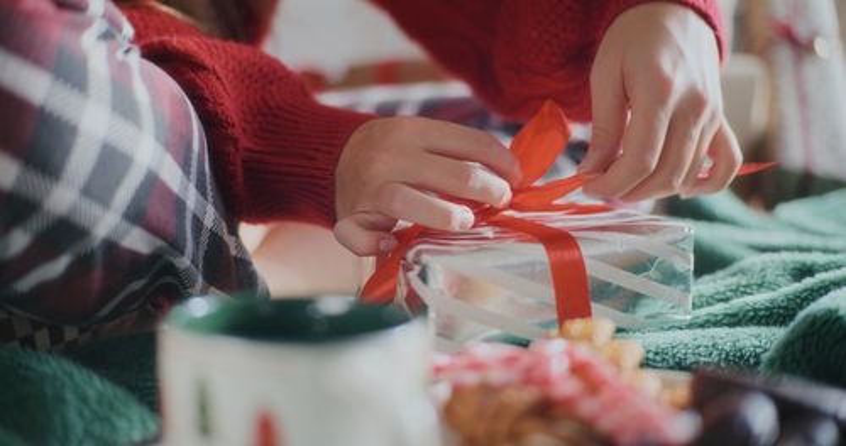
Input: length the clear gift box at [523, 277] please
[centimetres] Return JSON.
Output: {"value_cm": 15.5}
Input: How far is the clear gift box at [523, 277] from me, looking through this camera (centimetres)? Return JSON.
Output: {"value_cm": 79.9}
